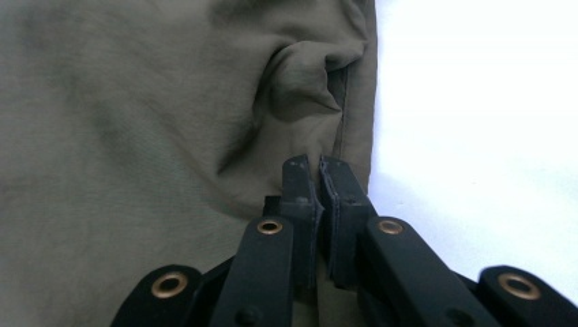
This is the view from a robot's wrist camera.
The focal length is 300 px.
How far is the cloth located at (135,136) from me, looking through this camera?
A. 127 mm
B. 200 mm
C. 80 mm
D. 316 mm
A
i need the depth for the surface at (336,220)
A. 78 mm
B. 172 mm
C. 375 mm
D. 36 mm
A
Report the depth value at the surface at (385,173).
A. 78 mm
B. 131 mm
B
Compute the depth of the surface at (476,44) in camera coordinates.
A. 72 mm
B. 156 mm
B
